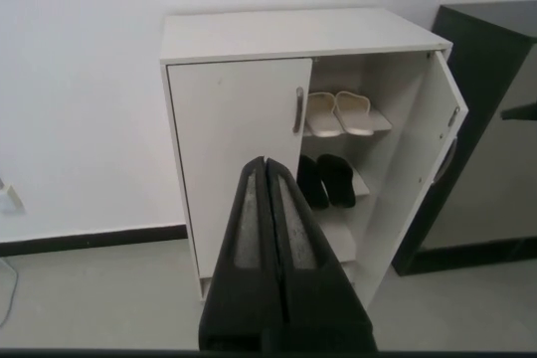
Given the black slipper near (x=335, y=170) and the door handle near (x=300, y=89), return the one farther from the camera. Answer in JSON. -> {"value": "black slipper"}
Does the black slipper near (x=335, y=170) have a width larger than 0.05 m? Answer in JSON. -> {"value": true}
